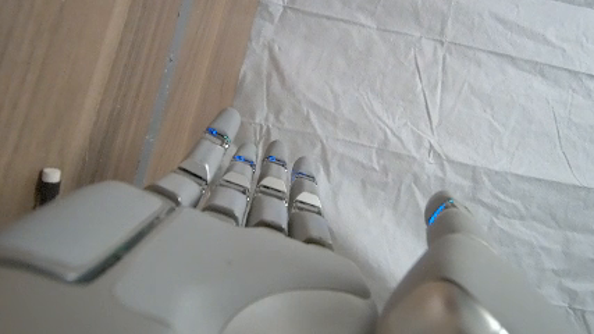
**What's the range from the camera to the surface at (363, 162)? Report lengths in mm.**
504 mm

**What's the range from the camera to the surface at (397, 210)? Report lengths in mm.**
510 mm

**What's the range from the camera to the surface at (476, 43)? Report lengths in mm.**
526 mm

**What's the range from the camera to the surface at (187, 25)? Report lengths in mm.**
268 mm

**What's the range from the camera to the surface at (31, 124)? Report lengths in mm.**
139 mm

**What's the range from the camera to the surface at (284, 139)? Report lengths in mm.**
500 mm

